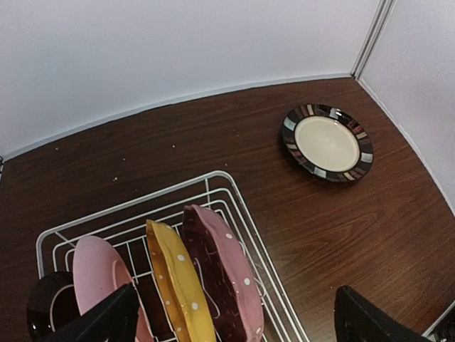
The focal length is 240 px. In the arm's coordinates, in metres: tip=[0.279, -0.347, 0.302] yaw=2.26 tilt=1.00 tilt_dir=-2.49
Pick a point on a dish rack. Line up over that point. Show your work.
Dish rack: pixel (246, 215)
Where the gripper would land: (223, 312)
Error right in the image ≈ 0.037 m
Error up in the image ≈ 0.169 m
Image right, in the arm's axes = (cos(yaw), sin(yaw)) = (cos(2.26), sin(2.26)) = (-0.636, 0.772)
Image up, in the arm's axes = (-sin(yaw), cos(yaw)) = (-0.772, -0.636)
Move = error right × image right + error up × image up = 0.037 × (-0.636, 0.772) + 0.169 × (-0.772, -0.636) = (-0.154, -0.079) m
Target = tip + move = (0.279, -0.347) + (-0.154, -0.079) = (0.125, -0.426) m
Length of the move = √((-0.154)² + (-0.079)²) = 0.173 m
Already lined up (within 0.02 m)? 0.173 ≥ 0.02, so no
